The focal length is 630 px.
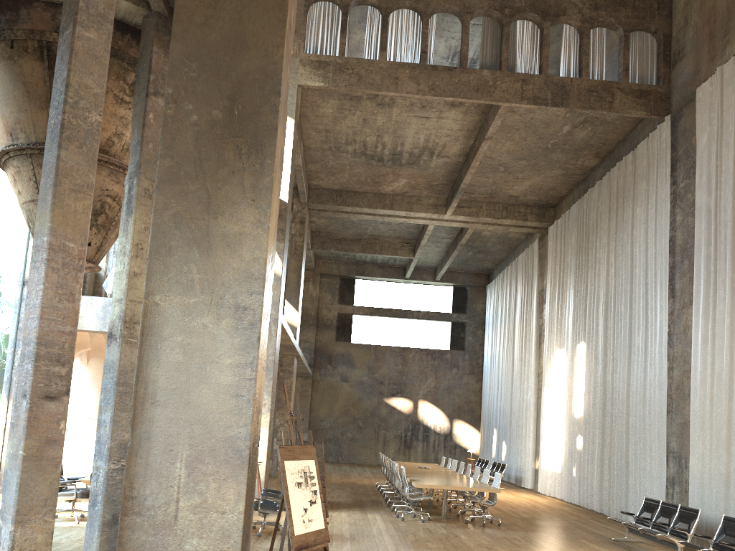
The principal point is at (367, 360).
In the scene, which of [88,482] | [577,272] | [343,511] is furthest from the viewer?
[577,272]

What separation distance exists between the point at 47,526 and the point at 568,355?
614 inches

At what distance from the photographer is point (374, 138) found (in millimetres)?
16742

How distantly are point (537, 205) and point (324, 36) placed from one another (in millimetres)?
9800

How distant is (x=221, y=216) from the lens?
5.88 meters

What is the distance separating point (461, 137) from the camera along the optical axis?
642 inches

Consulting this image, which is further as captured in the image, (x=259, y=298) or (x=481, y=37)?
(x=481, y=37)

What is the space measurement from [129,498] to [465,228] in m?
19.0

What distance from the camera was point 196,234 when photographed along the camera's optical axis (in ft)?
19.2

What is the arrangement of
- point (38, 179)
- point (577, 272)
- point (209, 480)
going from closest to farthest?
point (209, 480), point (38, 179), point (577, 272)

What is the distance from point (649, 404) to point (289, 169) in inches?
352

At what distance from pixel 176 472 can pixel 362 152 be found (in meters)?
13.9

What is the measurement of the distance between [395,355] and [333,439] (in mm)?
4862

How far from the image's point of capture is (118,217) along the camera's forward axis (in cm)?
851

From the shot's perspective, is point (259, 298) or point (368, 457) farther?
point (368, 457)

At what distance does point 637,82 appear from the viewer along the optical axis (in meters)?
14.0

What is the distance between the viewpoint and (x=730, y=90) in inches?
437

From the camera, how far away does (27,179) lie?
7948 millimetres

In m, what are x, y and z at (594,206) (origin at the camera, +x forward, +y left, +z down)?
(17.00, -6.12, -4.17)

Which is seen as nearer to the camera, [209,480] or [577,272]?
[209,480]

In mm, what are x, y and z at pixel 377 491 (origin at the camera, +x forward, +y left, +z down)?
(17533, -269, 3624)

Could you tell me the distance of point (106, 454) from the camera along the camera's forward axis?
21.9 ft

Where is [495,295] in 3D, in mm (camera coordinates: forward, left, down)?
(27667, -5620, -2844)
